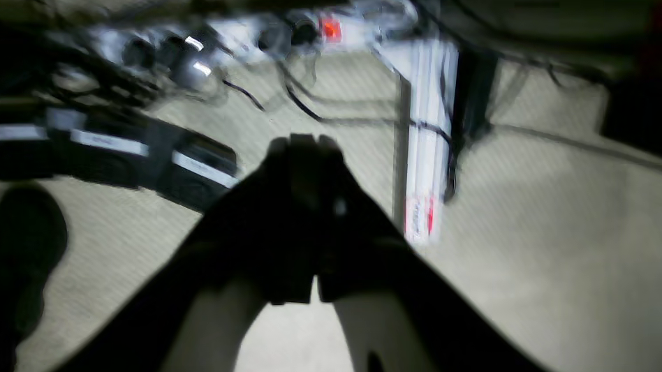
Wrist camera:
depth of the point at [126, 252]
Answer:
About 63.8 centimetres.
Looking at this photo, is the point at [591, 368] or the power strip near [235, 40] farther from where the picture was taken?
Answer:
The farther one is the point at [591, 368].
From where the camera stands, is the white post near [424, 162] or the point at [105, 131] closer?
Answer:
It looks like the point at [105, 131] is nearer.
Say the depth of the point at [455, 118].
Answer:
Maybe 58.8 centimetres.
